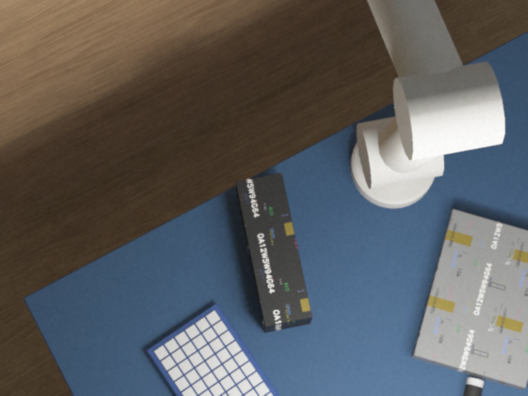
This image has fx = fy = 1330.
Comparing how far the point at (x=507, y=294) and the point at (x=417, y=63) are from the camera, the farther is the point at (x=507, y=294).
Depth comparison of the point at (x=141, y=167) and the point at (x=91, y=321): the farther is the point at (x=141, y=167).
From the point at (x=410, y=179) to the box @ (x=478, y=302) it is 0.22 meters.
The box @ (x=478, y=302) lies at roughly 2.03 meters from the camera.
